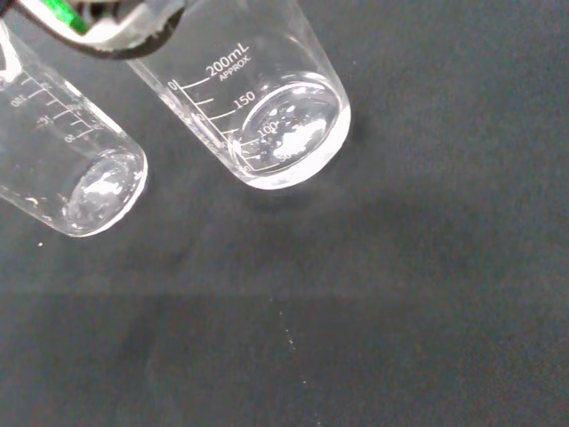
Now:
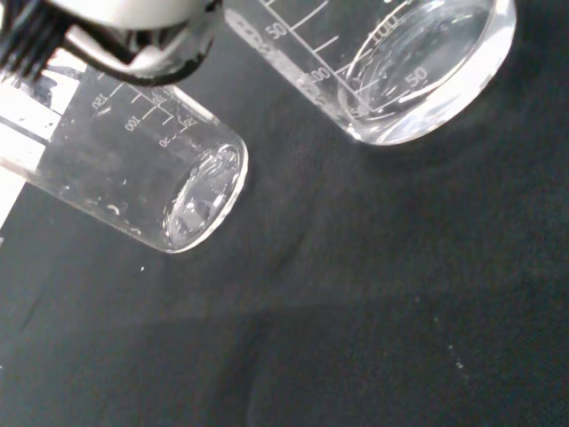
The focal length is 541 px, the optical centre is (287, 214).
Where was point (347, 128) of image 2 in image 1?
[234, 172]
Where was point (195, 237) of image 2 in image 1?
[95, 226]
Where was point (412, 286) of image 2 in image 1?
[268, 291]
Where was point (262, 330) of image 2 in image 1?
[159, 309]
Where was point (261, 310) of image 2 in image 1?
[158, 294]
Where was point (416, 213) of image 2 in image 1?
[275, 242]
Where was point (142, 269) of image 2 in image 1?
[40, 244]
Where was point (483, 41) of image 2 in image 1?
[328, 138]
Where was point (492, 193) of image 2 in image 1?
[322, 239]
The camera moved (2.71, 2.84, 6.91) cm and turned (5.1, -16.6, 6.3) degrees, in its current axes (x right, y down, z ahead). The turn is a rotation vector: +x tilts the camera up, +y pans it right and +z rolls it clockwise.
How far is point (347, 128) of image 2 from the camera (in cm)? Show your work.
Match in image 1: (234, 172)
Lens distortion: small
With the camera's turn undone = (234, 172) rotated by (-5.1, 16.6, -6.3) degrees = (390, 218)
Parallax in y = 218 - 128 = 90 px
Pixels from centre = 218 - 214 = 4 px
Depth = (focal length * move down - pixels from centre * move ahead) / parallax = (541 * 2.84 - 4 * 6.91) / 90 = (1536.44 - 27.64) / 90 = 1508.8 / 90 = 16.8 cm
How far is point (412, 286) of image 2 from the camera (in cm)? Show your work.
Match in image 1: (268, 291)
Lens distortion: small
With the camera's turn undone = (268, 291) rotated by (-5.1, 16.6, -6.3) degrees = (441, 338)
Parallax in y = 338 - 286 = 52 px
Pixels from centre = 338 - 214 = 124 px
Depth = (focal length * move down - pixels from centre * move ahead) / parallax = (541 * 2.84 - 124 * 6.91) / 52 = (1536.44 - 856.84) / 52 = 679.6 / 52 = 13.1 cm
